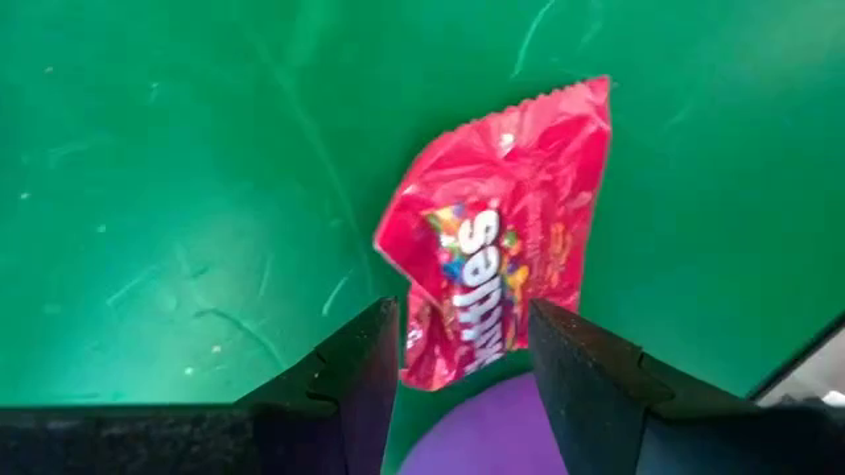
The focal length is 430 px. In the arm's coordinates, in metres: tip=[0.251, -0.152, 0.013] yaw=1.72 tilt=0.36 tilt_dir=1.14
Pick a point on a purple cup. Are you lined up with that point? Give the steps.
Purple cup: at (489, 436)
Going straight down, the gripper lands at: (465, 316)
Offset right in the picture ≈ 0.010 m
Offset up in the picture ≈ -0.052 m
Picture right, in the arm's axes = (cos(yaw), sin(yaw)) = (cos(1.72), sin(1.72)) = (-0.149, 0.989)
Picture up, in the arm's axes = (-sin(yaw), cos(yaw)) = (-0.989, -0.149)
Move = offset right * picture right + offset up * picture up = 0.010 * (-0.149, 0.989) + (-0.052) * (-0.989, -0.149) = (0.050, 0.018) m
New position = tip + move = (0.251, -0.152) + (0.050, 0.018) = (0.301, -0.134) m
Length of the move = sqrt(0.050^2 + 0.018^2) = 0.053 m
Lined up (within 0.02 m)? 0.053 >= 0.02, so no
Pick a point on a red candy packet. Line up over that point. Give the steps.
Red candy packet: at (495, 269)
Going straight down, the gripper lands at: (465, 316)
Offset right in the picture ≈ 0.008 m
Offset up in the picture ≈ 0.012 m
Picture right, in the arm's axes = (cos(yaw), sin(yaw)) = (cos(1.72), sin(1.72)) = (-0.149, 0.989)
Picture up, in the arm's axes = (-sin(yaw), cos(yaw)) = (-0.989, -0.149)
Move = offset right * picture right + offset up * picture up = 0.008 * (-0.149, 0.989) + 0.012 * (-0.989, -0.149) = (-0.013, 0.006) m
New position = tip + move = (0.251, -0.152) + (-0.013, 0.006) = (0.238, -0.146) m
Length of the move = sqrt((-0.013)^2 + 0.006^2) = 0.014 m
Lined up before moving (within 0.02 m)? 0.014 < 0.02, so yes
